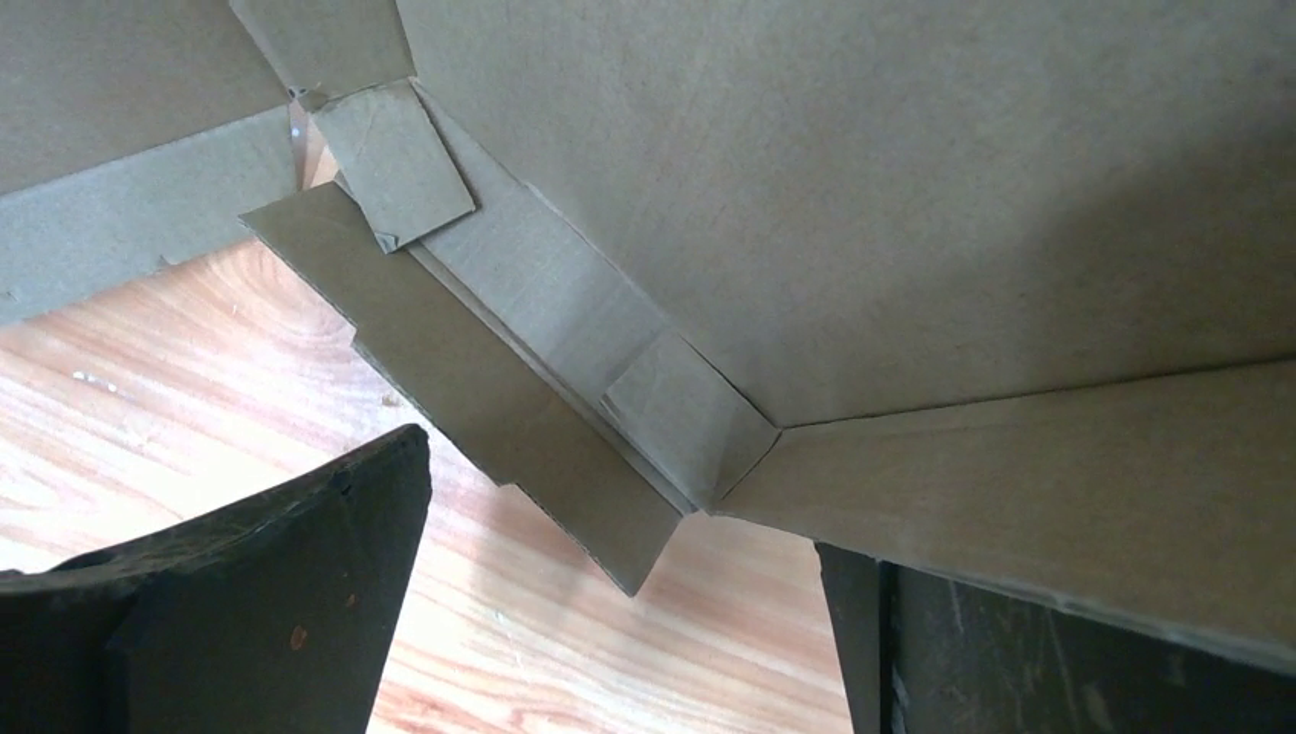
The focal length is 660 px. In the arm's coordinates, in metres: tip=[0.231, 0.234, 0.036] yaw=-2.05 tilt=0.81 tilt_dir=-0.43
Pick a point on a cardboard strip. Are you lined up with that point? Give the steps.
Cardboard strip: at (456, 370)
Going straight down, the gripper lands at: (616, 439)
Gap right in the picture: about -0.036 m
Gap up in the picture: about 0.016 m
Picture right, in the arm's axes = (cos(yaw), sin(yaw)) = (cos(-2.05), sin(-2.05)) = (-0.461, -0.887)
Picture up, in the arm's axes = (-sin(yaw), cos(yaw)) = (0.887, -0.461)
Move = gap right * picture right + gap up * picture up = -0.036 * (-0.461, -0.887) + 0.016 * (0.887, -0.461) = (0.031, 0.025) m
New position = tip + move = (0.231, 0.234) + (0.031, 0.025) = (0.262, 0.259) m
Distance to move = sqrt(0.031^2 + 0.025^2) = 0.040 m
Lined up (within 0.02 m)? 0.040 >= 0.02, so no
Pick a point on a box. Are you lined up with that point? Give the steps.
Box: at (821, 268)
Going straight down, the gripper lands at: (616, 439)
Gap right in the picture: about 0.037 m
Gap up in the picture: about 0.035 m
Picture right, in the arm's axes = (cos(yaw), sin(yaw)) = (cos(-2.05), sin(-2.05)) = (-0.461, -0.887)
Picture up, in the arm's axes = (-sin(yaw), cos(yaw)) = (0.887, -0.461)
Move = gap right * picture right + gap up * picture up = 0.037 * (-0.461, -0.887) + 0.035 * (0.887, -0.461) = (0.014, -0.049) m
New position = tip + move = (0.231, 0.234) + (0.014, -0.049) = (0.245, 0.185) m
Distance to move = sqrt(0.014^2 + (-0.049)^2) = 0.051 m
Lined up (within 0.02 m)? 0.051 >= 0.02, so no
